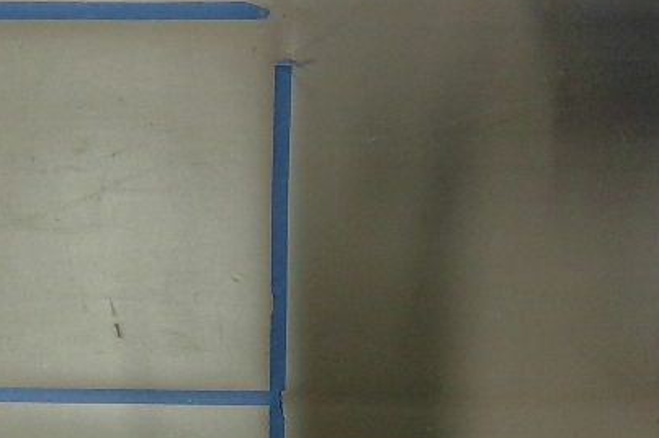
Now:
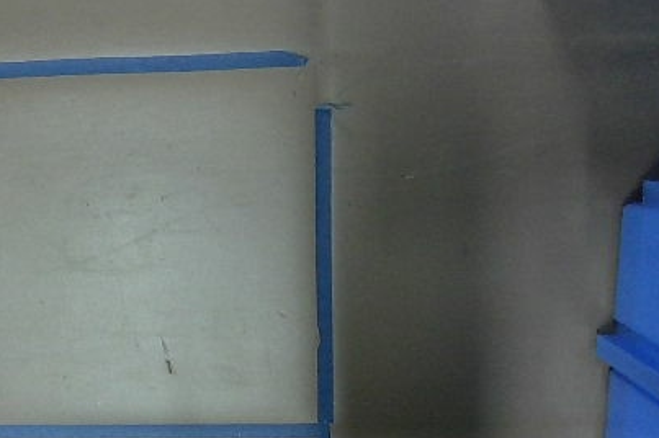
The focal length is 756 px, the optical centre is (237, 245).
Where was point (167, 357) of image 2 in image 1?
[116, 320]
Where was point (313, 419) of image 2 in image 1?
[265, 386]
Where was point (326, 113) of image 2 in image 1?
[286, 70]
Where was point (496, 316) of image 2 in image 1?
[455, 286]
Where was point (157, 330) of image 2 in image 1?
[107, 293]
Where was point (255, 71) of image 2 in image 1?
[214, 22]
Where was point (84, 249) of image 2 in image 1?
[30, 206]
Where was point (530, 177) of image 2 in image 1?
[496, 144]
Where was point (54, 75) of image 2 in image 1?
[0, 20]
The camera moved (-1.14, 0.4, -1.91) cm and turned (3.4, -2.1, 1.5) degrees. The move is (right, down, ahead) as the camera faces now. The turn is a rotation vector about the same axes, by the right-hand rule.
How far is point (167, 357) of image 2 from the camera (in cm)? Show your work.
Match in image 1: (116, 320)
Lens distortion: small
Corrected for the turn = (116, 320) rotated by (-3.4, 2.1, -1.5) degrees = (146, 368)
Disparity in x = 146 - 167 = -21 px
Pixels from centre = 146 - 237 = -91 px
Depth = (focal length × move right - pixels from centre × move ahead) / disparity = (756 × (-1.14) - (-91) × (-1.91)) / (-21) = (-861.84 - 173.81) / (-21) = -1035.65 / (-21) = 49.3 cm
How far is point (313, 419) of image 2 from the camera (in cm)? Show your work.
Match in image 1: (265, 386)
Lens distortion: small
Corrected for the turn = (265, 386) rotated by (-3.4, 2.1, -1.5) degrees = (298, 432)
Disparity in x = 298 - 313 = -15 px
Pixels from centre = 298 - 237 = 61 px
Depth = (focal length × move right - pixels from centre × move ahead) / disparity = (756 × (-1.14) - 61 × (-1.91)) / (-15) = (-861.84 - (-116.51)) / (-15) = -745.33 / (-15) = 49.7 cm
